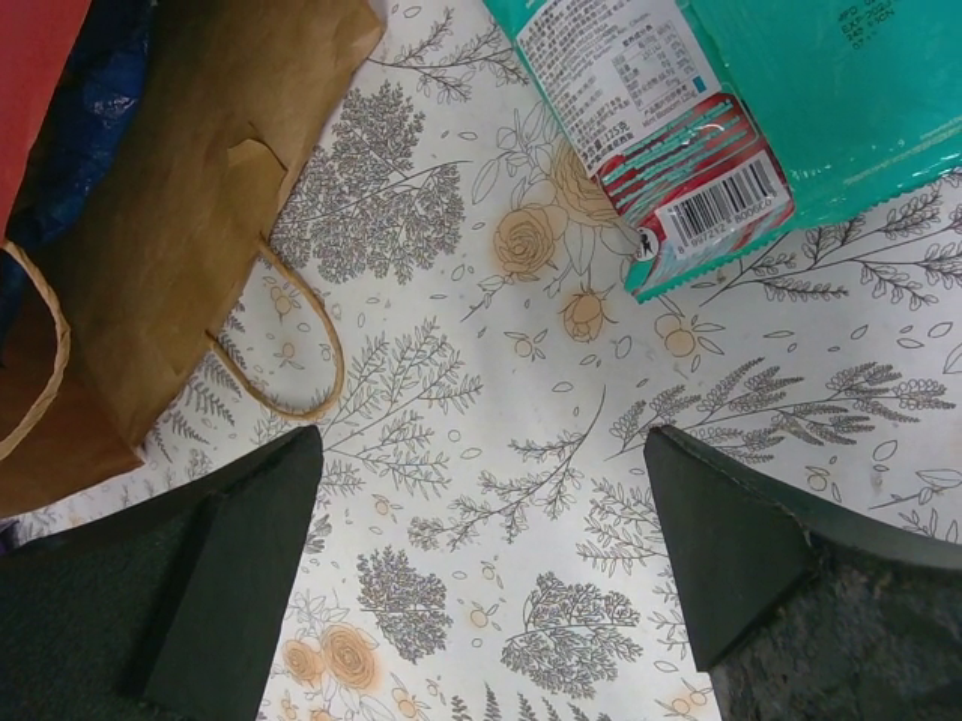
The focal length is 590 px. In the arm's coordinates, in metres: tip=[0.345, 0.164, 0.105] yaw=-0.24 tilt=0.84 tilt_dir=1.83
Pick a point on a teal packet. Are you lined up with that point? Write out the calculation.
Teal packet: at (732, 123)
Going straight down, the gripper lands at: (603, 379)
Gap right in the image ≈ 0.046 m
Gap up in the image ≈ 0.086 m
Image right, in the arm's axes = (cos(yaw), sin(yaw)) = (cos(-0.24), sin(-0.24)) = (0.971, -0.238)
Image up, in the arm's axes = (-sin(yaw), cos(yaw)) = (0.238, 0.971)
Move = gap right × image right + gap up × image up = 0.046 × (0.971, -0.238) + 0.086 × (0.238, 0.971) = (0.065, 0.073) m
Goal = tip + move = (0.345, 0.164) + (0.065, 0.073) = (0.410, 0.237) m
Distance to move = √(0.065² + 0.073²) = 0.098 m
Lined up (within 0.02 m)? 0.098 ≥ 0.02, so no
